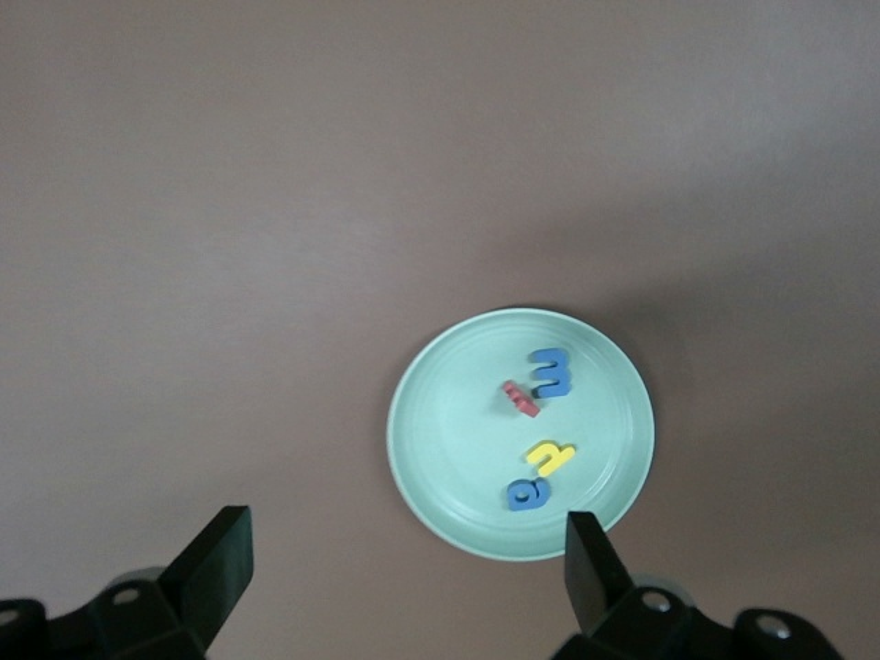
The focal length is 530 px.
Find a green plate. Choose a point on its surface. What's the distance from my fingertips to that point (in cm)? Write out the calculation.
Where the fingertips would meet: pixel (410, 537), depth ≈ 16.4 cm
Green plate: pixel (459, 440), depth ≈ 42.8 cm
Ahead = object depth − fingertip depth = 42.8 − 16.4 = 26.4 cm
Right of the fingertips ≈ 2.3 cm
Down from the fingertips ≈ 2.2 cm
Straight-line distance = √(ahead² + right² + down²) = √(26.4² + 2.3² + 2.2²) = 26.6 cm
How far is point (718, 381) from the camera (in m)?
0.41
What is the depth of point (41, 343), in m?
0.43
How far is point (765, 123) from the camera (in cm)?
38.2
